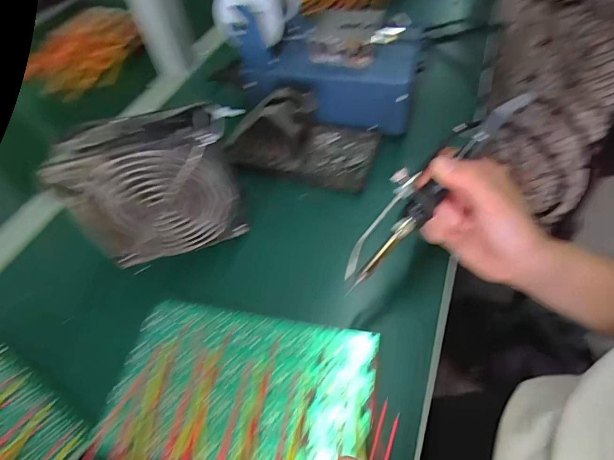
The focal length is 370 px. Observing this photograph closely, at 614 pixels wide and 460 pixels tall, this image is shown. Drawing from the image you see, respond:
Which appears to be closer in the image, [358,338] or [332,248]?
[358,338]

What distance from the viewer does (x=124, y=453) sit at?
232 mm

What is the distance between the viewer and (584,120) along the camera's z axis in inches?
27.68

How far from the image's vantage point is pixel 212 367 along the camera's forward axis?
10.45 inches

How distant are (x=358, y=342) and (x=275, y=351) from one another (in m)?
0.060

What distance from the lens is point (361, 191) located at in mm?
381

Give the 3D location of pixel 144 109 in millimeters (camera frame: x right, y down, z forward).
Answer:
(-254, -188, 582)

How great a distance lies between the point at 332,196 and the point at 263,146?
0.086 m

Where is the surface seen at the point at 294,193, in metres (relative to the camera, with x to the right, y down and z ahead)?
(-0.013, -0.039, 0.393)

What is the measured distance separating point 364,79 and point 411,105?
5.7 cm

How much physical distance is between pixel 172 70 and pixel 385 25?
0.321m

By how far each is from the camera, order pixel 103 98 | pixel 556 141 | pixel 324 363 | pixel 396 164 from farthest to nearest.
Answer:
1. pixel 556 141
2. pixel 103 98
3. pixel 396 164
4. pixel 324 363

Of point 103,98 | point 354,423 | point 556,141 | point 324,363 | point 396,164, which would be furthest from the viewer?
point 556,141

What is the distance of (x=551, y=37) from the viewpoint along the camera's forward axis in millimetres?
586

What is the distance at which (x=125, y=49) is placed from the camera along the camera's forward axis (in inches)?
22.52

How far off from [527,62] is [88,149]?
649 millimetres

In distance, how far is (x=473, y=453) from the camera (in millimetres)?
396

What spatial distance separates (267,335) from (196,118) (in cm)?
17.1

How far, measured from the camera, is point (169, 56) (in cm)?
52.7

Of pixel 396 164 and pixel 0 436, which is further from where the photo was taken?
pixel 396 164

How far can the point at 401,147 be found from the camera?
1.326 feet

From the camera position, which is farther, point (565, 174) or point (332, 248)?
point (565, 174)

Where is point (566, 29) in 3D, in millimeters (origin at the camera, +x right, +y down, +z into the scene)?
(401, -309, 577)
